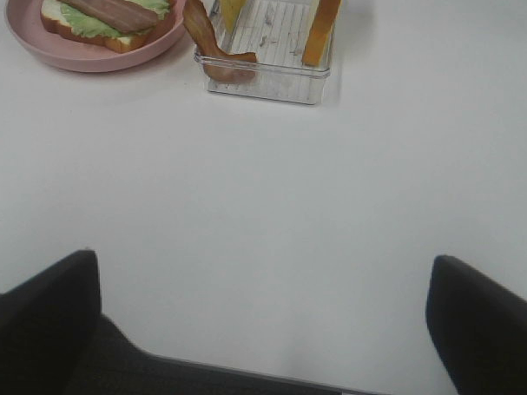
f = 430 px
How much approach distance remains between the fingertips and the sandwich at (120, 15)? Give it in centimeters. ~40.6 centimeters
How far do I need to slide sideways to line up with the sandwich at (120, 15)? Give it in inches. left by 6.0 inches
